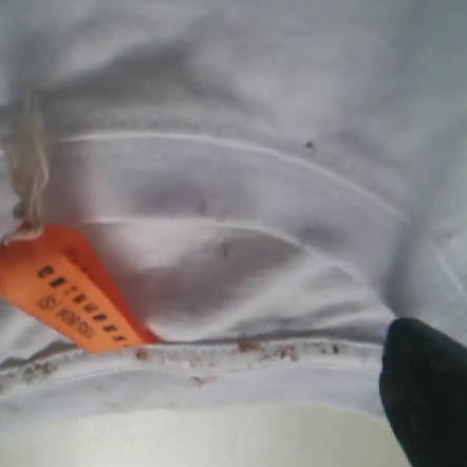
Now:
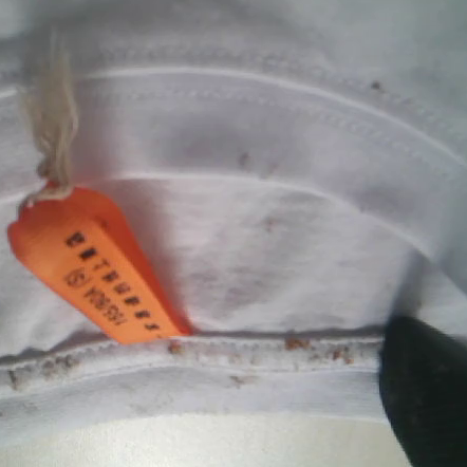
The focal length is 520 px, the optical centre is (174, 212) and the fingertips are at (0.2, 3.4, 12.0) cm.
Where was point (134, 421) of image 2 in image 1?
[109, 417]
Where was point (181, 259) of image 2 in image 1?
[148, 284]
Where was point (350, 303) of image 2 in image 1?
[293, 313]
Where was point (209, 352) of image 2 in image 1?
[173, 357]
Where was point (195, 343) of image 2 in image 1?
[160, 350]
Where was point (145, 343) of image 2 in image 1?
[114, 351]
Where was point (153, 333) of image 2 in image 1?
[121, 343]
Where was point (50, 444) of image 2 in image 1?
[32, 440]
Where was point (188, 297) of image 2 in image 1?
[152, 314]
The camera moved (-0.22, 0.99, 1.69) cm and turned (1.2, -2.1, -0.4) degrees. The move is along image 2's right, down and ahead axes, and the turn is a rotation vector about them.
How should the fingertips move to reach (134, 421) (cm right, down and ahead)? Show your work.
Match in image 1: (109, 417)
Lens distortion: small
With the camera's turn undone = (109, 417) rotated by (-1.2, 2.1, 0.4) degrees = (126, 428)
Shift in x = 126 - 134 = -8 px, too small to triangulate
Depth ≈ 12.7 cm
Right of the camera = (x - centre x) × depth / focal length = (134 - 174) × 12.7 / 520 = -1.0 cm
Down from the camera = (y - centre y) × depth / focal length = (421 - 212) × 12.7 / 520 = 5.1 cm
From the fingertips = (right, down, depth) - fingertips = (-1.0, 5.1, 12.7) - (0.2, 3.4, 12.0) = (-1.2, 1.7, 0.7) cm
Would closing now pinch that exact spot? no
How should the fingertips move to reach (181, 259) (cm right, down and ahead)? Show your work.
Match in image 1: (148, 284)
Lens distortion: small
With the camera's turn undone = (148, 284) rotated by (-1.2, 2.1, 0.4) degrees = (166, 295)
Shift in y = 295 - 259 = 36 px
Pixels from centre = 295 - 212 = 83 px
Depth = (focal length × move down - pixels from centre × move ahead) / shift = (520 × 0.99 - 83 × 1.69) / 36 = (514.8 - 140.27) / 36 = 374.53 / 36 = 10.4 cm
Right of the camera = (x - centre x) × depth / focal length = (181 - 174) × 10.4 / 520 = 0.1 cm
Down from the camera = (y - centre y) × depth / focal length = (259 - 212) × 10.4 / 520 = 0.9 cm
From the fingertips = (right, down, depth) - fingertips = (0.1, 0.9, 10.4) - (0.2, 3.4, 12.0) = (-0.1, -2.5, -1.6) cm
Would closing now pinch that exact spot? no
